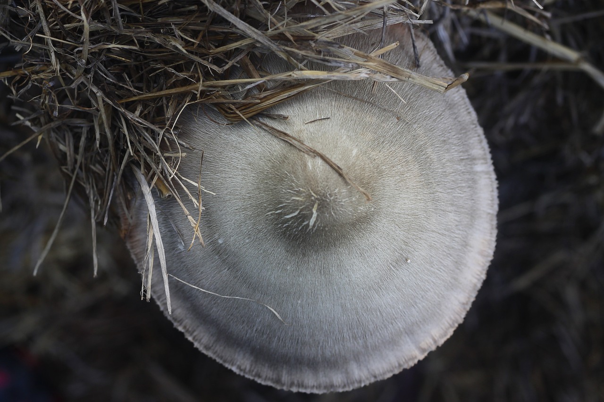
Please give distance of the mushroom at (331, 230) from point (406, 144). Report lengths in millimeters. I get 29 millimeters.
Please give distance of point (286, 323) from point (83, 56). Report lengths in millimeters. I get 85 millimeters.
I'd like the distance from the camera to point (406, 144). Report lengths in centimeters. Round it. Roughly 15 centimeters from the viewpoint.
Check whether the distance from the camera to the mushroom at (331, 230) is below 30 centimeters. Yes.
